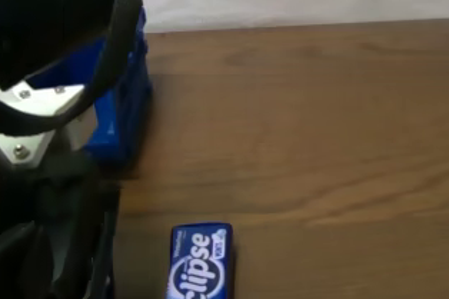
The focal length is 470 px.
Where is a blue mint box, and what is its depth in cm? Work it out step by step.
Location: (200, 288)
Endpoints: (167, 279), (231, 281)
Span in the image = √((231 - 167)² + (281 - 279)²) = 64 px
True span ≈ 3.6 cm
Depth = focal length × true span / span in the image = 470 × 3.6 / 64 = 26.4 cm
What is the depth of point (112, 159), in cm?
36.3
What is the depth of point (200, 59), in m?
0.547
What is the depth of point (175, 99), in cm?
47.3
